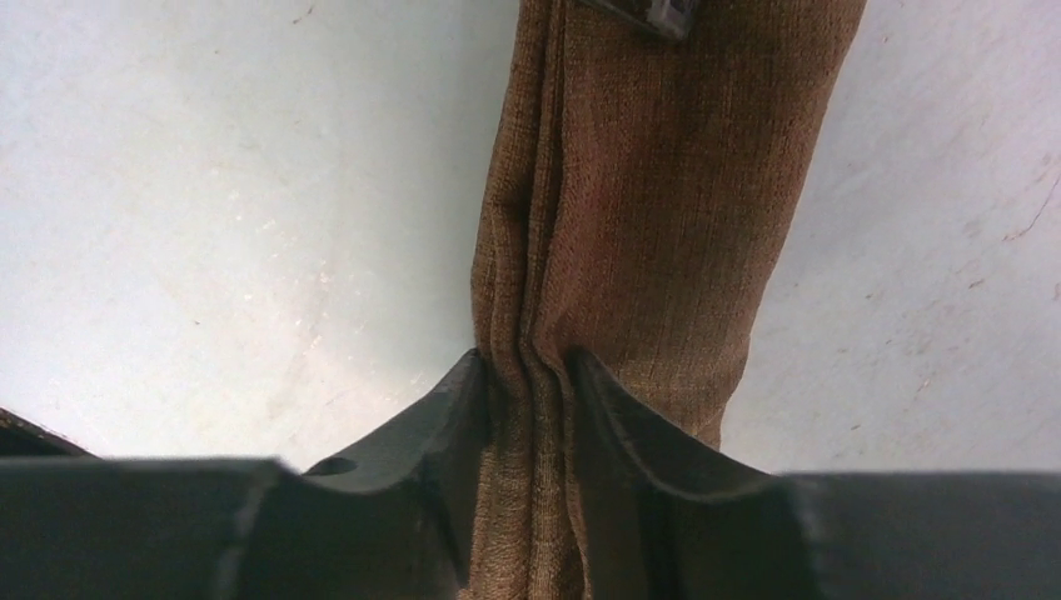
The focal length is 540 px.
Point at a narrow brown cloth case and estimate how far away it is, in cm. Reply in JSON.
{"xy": [657, 131], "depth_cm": 12.6}
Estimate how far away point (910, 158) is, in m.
0.16
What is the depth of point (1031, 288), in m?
0.19
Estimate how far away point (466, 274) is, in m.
0.14
